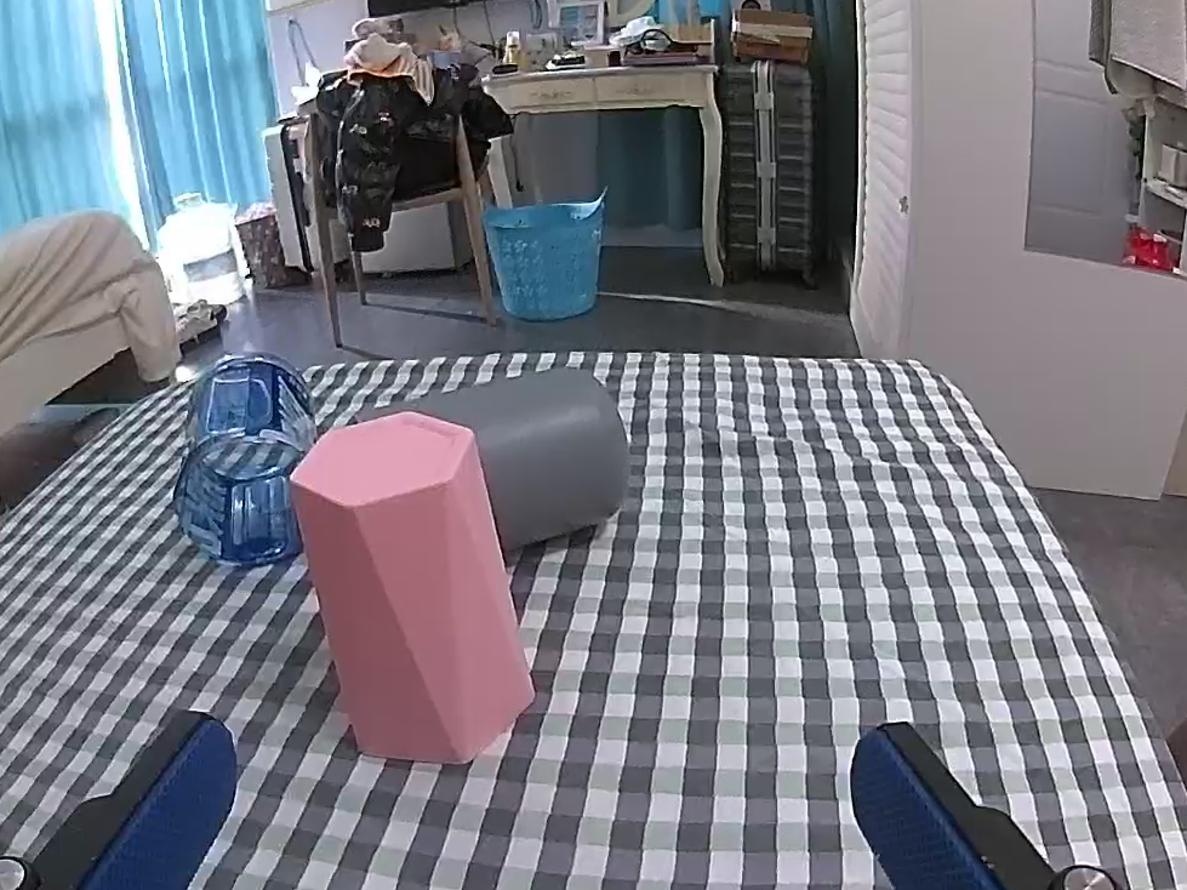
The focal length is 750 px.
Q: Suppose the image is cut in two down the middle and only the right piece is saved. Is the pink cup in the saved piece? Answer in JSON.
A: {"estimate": "no"}
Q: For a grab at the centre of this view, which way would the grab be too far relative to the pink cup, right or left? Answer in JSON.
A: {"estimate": "right"}
